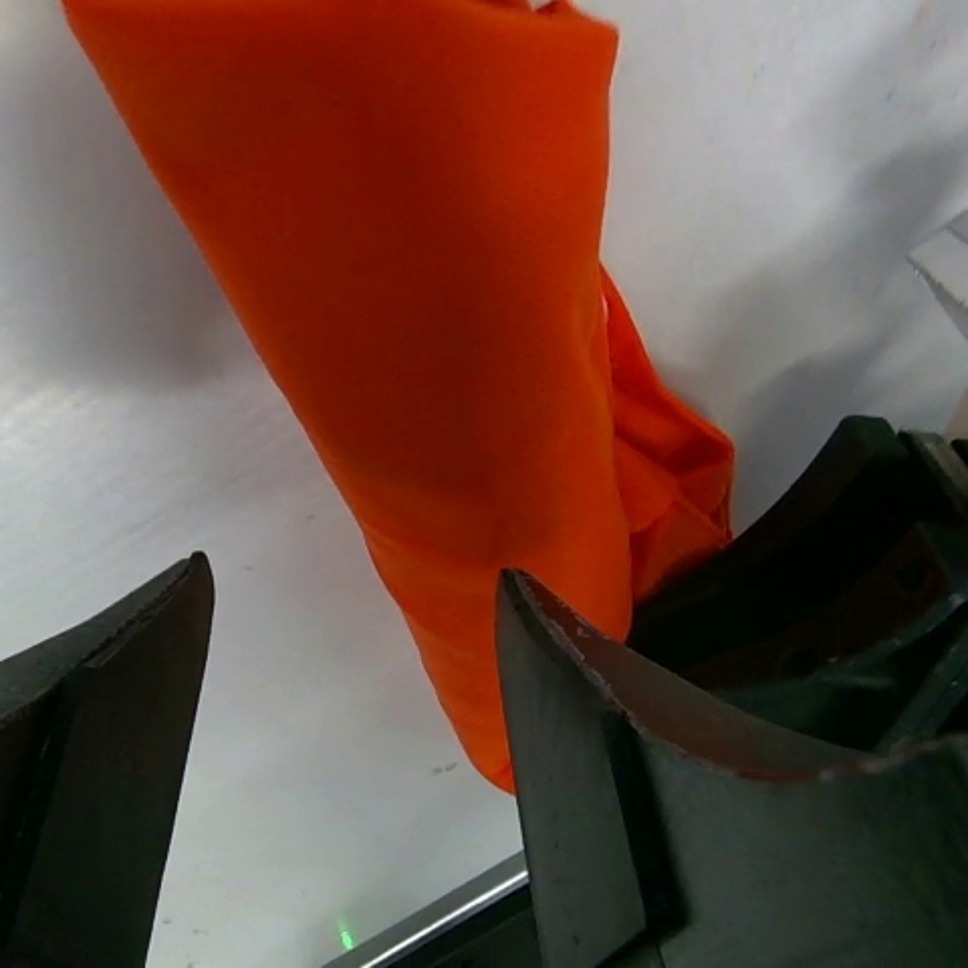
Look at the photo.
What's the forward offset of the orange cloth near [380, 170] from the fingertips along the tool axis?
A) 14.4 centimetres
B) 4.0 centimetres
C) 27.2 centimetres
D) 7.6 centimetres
B)

